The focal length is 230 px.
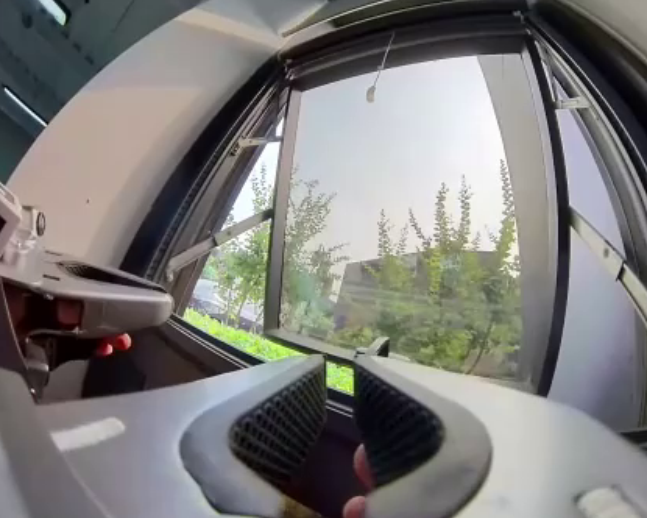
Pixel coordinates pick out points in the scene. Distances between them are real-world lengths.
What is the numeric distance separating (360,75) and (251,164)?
1.300 feet

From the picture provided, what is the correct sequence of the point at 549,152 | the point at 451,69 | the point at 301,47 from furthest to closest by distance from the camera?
1. the point at 301,47
2. the point at 451,69
3. the point at 549,152

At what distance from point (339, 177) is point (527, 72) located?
524 mm

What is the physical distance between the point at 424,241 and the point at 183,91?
60.9 cm

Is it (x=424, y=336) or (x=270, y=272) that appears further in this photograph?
(x=270, y=272)

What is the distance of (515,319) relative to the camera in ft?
1.245

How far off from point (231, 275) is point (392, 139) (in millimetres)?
523

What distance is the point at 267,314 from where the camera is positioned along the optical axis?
0.664m

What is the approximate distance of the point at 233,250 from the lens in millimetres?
568

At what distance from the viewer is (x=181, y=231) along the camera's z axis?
41.8 cm

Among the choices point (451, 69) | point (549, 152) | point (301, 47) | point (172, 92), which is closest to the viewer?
point (549, 152)

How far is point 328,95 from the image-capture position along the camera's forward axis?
1.966 ft

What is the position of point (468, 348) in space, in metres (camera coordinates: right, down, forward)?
(0.297, 0.191, 0.427)

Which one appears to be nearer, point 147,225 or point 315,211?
point 147,225

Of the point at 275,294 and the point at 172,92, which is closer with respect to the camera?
the point at 172,92

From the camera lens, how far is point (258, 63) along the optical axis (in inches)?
21.31

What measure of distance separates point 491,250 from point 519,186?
145 millimetres

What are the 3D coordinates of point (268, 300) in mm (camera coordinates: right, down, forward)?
(-155, 118, 663)

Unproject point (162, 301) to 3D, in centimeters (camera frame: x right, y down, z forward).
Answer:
(-12.0, 3.3, 15.9)

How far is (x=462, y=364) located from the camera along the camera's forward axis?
432mm

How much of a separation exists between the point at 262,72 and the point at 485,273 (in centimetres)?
76.4

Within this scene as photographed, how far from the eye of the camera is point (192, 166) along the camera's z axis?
0.435 meters

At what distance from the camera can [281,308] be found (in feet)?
2.220
